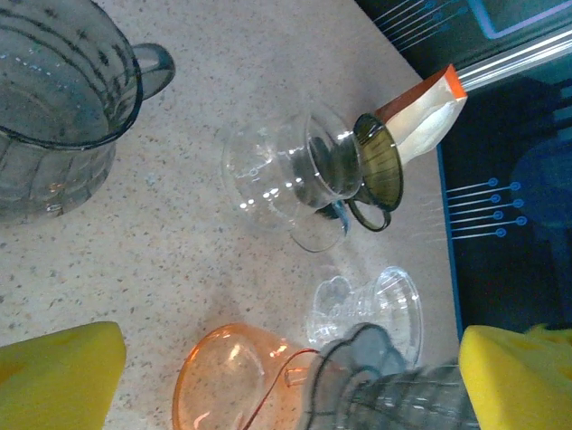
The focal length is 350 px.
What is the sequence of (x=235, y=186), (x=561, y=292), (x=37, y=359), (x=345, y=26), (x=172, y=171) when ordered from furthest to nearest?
1. (x=561, y=292)
2. (x=345, y=26)
3. (x=235, y=186)
4. (x=172, y=171)
5. (x=37, y=359)

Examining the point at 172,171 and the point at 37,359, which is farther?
the point at 172,171

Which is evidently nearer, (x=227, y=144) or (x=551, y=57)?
(x=227, y=144)

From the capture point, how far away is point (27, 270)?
0.198m

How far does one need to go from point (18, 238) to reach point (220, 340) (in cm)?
15.8

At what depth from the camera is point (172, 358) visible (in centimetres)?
25.2

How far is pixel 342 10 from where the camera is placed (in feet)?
1.837

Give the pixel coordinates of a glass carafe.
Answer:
[284, 178]

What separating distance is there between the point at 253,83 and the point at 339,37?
0.784 feet

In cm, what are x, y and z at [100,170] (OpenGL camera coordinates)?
(-10.4, 2.5, -19.6)

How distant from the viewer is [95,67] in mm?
191

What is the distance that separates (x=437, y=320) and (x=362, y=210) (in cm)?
28.5

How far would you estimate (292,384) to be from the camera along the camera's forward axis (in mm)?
330

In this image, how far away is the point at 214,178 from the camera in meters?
0.310

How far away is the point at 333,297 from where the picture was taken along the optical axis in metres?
0.392

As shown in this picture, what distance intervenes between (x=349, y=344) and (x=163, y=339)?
13.4 cm

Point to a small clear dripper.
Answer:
(367, 310)

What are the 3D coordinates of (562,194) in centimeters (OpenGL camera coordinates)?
(52.6, 3.9, -66.2)

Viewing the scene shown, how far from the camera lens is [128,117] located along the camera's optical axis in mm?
160

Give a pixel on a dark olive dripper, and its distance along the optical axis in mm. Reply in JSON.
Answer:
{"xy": [376, 174], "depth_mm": 417}
